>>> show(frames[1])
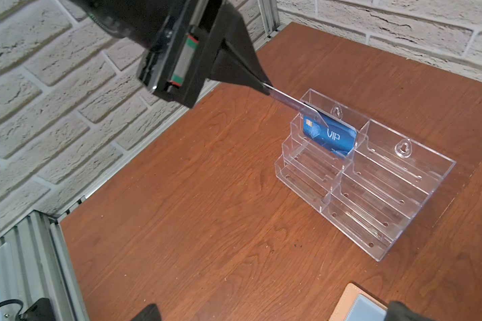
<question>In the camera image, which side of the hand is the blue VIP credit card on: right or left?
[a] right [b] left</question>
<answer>[a] right</answer>
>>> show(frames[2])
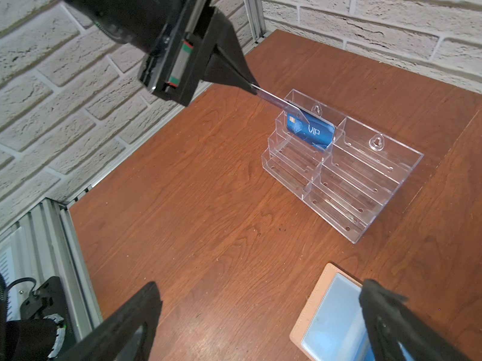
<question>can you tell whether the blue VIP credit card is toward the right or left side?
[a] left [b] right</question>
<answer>[b] right</answer>
